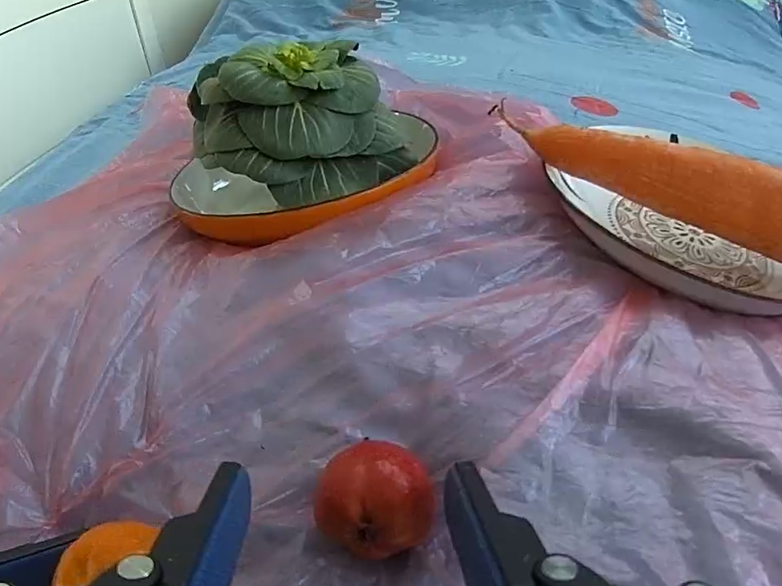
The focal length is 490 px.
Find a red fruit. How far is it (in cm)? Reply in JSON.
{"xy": [374, 509], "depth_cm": 11.9}
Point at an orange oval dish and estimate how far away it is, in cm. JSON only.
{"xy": [234, 224], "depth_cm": 24.3}
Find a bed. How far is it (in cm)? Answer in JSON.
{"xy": [521, 9], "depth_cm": 63.2}
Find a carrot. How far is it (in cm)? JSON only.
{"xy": [688, 192], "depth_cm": 18.7}
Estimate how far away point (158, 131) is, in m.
0.392
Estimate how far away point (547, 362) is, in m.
0.158
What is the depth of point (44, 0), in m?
0.703
